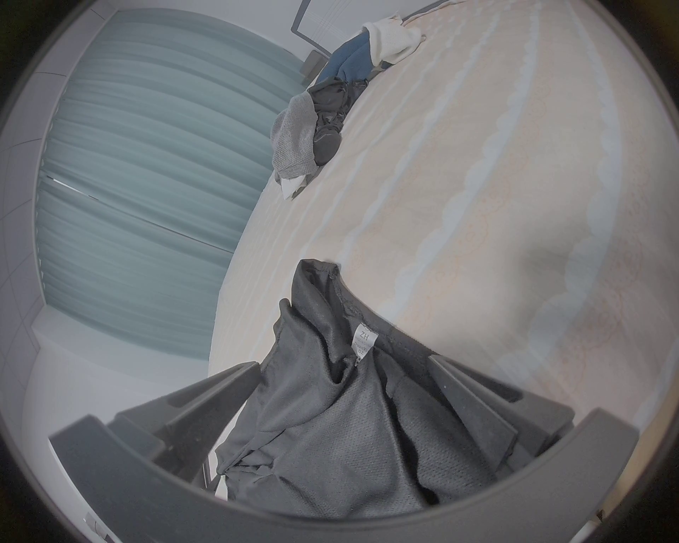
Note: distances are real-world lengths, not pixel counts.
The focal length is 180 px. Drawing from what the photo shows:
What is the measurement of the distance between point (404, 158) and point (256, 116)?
1537 millimetres

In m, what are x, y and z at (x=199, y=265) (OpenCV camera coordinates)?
(-1.262, -0.060, 1.410)

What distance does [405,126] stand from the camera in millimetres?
160

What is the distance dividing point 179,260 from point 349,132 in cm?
177.2

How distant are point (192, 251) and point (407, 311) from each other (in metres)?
1.81

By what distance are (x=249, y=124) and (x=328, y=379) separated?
1.64m

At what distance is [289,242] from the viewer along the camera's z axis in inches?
12.09

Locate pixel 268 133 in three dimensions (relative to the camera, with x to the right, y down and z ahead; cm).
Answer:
(-53.9, -106.0, 114.2)

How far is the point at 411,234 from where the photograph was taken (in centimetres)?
12.0

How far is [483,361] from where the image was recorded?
0.06 metres

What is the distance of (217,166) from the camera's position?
1.11m

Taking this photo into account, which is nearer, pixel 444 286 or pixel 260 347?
pixel 444 286

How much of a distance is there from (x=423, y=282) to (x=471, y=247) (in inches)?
1.35

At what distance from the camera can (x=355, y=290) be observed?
14.9 cm

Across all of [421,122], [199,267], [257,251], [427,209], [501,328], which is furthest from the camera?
[199,267]

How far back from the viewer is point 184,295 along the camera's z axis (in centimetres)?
145.8

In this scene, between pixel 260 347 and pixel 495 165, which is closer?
pixel 495 165

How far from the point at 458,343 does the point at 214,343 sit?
1134mm

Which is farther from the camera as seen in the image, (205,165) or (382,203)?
(205,165)

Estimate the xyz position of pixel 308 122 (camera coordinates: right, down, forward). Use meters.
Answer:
(-0.058, -0.280, 0.282)

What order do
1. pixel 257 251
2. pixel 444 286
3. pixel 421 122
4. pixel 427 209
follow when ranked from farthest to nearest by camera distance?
pixel 257 251
pixel 421 122
pixel 427 209
pixel 444 286

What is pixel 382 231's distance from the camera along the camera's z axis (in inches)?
5.66

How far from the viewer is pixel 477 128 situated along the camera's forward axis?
0.308ft
